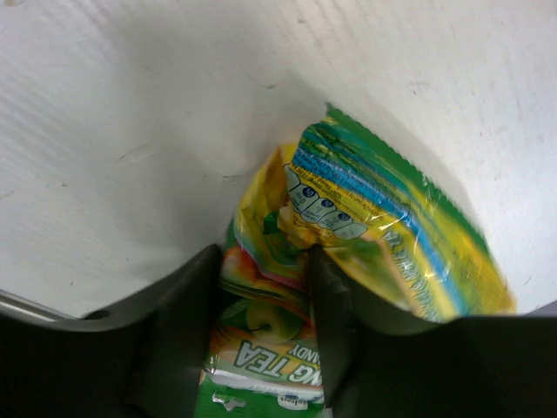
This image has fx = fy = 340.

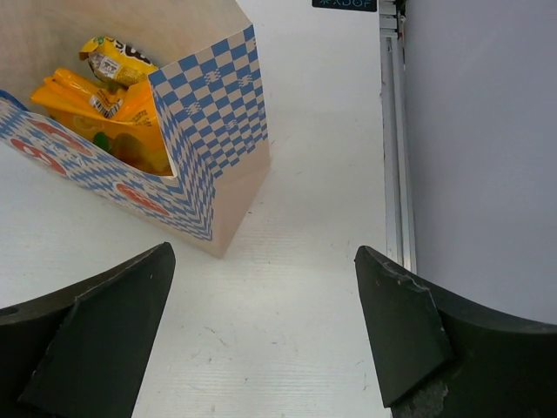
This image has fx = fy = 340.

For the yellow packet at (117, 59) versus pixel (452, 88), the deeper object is pixel (452, 88).
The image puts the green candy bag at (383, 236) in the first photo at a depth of 5.2 inches.
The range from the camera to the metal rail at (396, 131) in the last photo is 20.9 inches.
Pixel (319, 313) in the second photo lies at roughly 17.6 inches from the camera.
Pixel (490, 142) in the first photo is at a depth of 5.6 inches.
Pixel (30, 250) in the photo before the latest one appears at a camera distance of 5.4 inches.
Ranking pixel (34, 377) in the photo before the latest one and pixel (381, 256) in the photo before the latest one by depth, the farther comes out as pixel (381, 256) in the photo before the latest one.
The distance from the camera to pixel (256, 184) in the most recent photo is 19.1 inches.
